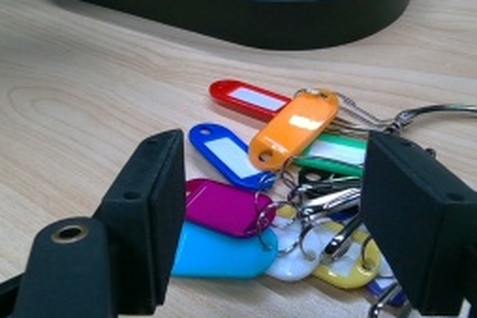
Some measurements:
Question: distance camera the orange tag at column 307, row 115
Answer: 17.5 centimeters

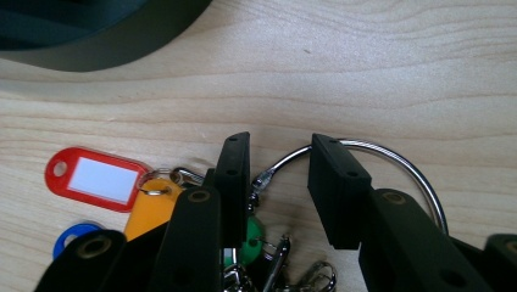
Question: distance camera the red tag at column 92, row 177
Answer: 11.3 centimeters

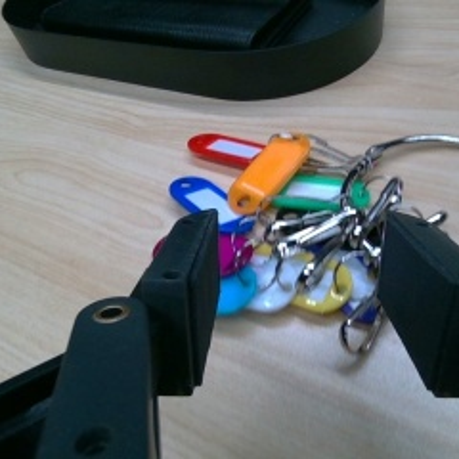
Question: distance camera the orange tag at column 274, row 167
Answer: 18.3 centimeters

